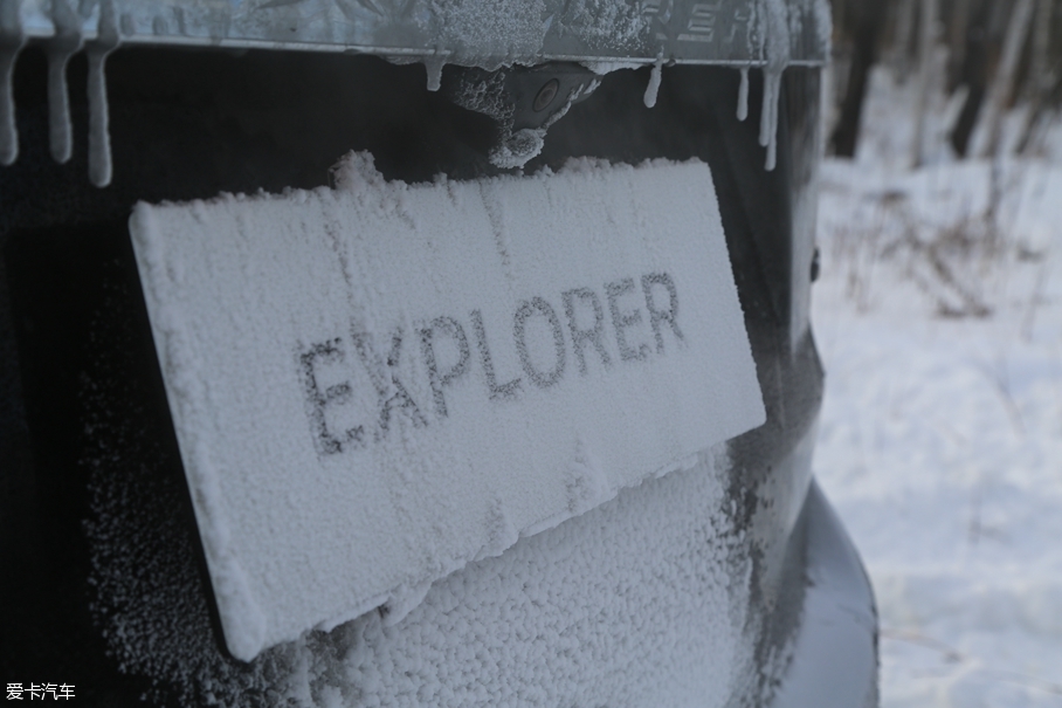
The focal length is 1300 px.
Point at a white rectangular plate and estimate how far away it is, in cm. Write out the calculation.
Location: (434, 370)
Edges: (181, 445), (733, 286)
Size in pixels = √((733 - 181)² + (445 - 286)²) = 574 px
Actual size ≈ 23.0 cm
Depth = focal length × actual size / size in pixels = 1300 × 23.0 / 574 = 52.1 cm
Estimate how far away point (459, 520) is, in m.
0.52
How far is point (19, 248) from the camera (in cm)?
45.5
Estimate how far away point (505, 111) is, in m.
0.54
